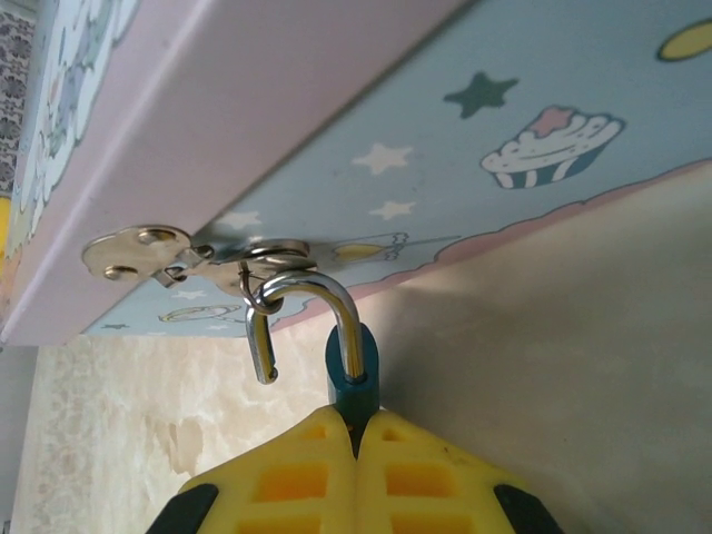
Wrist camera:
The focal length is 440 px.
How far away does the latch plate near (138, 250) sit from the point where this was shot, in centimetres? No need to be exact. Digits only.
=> 7
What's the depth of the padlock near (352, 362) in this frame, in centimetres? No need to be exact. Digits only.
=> 9
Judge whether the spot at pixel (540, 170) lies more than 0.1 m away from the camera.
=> No.
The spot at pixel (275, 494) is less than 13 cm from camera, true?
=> Yes.
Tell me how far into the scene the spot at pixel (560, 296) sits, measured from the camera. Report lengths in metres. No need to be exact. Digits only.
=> 0.08
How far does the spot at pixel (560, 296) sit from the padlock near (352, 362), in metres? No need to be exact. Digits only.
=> 0.04
